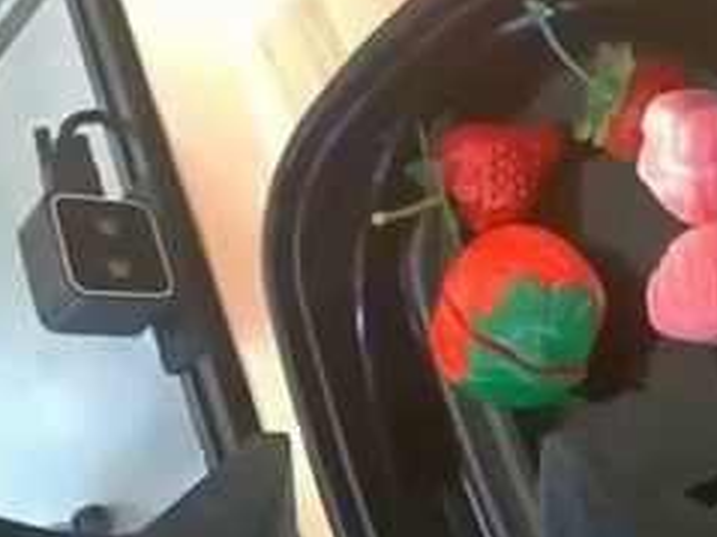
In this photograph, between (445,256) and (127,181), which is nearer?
(445,256)

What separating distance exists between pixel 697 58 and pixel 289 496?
0.18m

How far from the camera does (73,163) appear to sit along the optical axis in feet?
1.26

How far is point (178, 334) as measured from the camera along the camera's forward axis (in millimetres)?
370

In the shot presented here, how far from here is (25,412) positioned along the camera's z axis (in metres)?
1.92

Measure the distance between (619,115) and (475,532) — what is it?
0.12m

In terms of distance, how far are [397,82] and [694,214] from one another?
8.8cm

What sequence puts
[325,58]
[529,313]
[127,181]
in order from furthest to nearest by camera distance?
[127,181]
[325,58]
[529,313]

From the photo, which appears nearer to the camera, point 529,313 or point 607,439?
point 529,313

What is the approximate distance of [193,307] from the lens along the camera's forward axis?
0.37 meters

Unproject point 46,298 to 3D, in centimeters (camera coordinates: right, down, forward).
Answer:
(-11.2, 1.1, 34.6)

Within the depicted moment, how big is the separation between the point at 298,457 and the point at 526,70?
0.15 meters

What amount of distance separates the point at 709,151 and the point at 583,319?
49 mm

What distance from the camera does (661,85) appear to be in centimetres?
23.5

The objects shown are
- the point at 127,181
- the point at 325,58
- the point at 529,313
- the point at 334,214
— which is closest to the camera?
the point at 529,313

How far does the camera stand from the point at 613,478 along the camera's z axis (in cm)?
8.7

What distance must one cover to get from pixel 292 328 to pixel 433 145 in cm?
6.5

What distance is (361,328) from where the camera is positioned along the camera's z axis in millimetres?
286

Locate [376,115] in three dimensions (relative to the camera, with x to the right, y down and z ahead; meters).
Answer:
(0.005, -0.043, 0.275)

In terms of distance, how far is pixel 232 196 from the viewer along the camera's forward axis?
1.218 feet

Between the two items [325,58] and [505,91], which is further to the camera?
[325,58]

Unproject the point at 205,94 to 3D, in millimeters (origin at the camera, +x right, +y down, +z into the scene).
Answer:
(-60, -68, 385)

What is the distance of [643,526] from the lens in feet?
0.25
